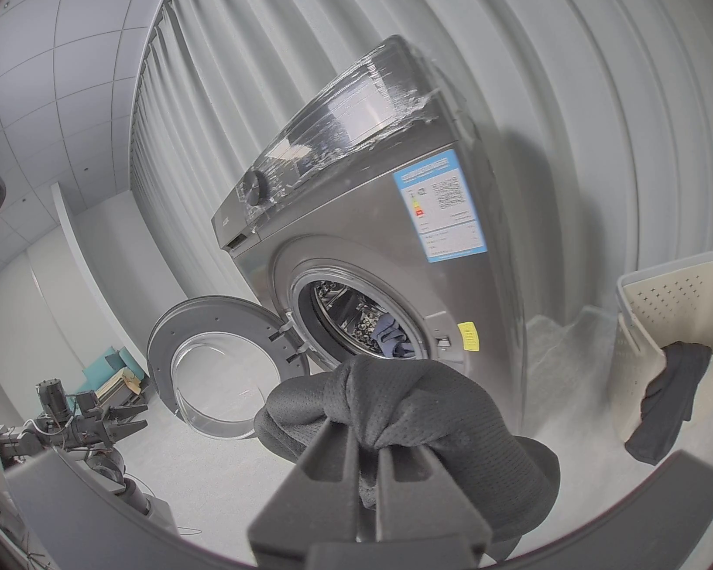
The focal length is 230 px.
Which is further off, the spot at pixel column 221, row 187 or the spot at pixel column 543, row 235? The spot at pixel column 221, row 187
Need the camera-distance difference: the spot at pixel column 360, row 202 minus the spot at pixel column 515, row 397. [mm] Approximately -47 millimeters
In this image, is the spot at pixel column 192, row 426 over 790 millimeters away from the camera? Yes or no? No
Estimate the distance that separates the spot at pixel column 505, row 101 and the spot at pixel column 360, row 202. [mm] Approximately 608 millimeters
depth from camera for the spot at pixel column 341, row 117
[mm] Approximately 207 millimeters
